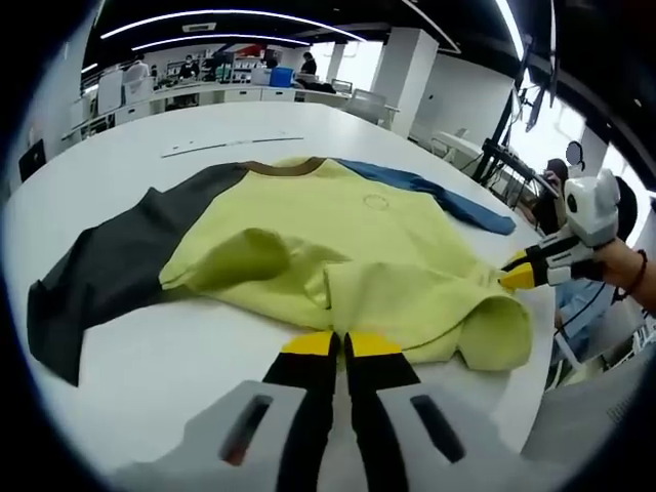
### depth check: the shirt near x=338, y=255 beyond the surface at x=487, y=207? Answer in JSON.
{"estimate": false}

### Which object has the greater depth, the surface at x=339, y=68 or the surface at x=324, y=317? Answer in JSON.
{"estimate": "surface at x=339, y=68"}

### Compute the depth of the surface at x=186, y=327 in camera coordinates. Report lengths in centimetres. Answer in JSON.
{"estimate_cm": 10.5}

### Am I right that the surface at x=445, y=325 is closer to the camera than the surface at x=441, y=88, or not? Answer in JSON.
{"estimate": true}

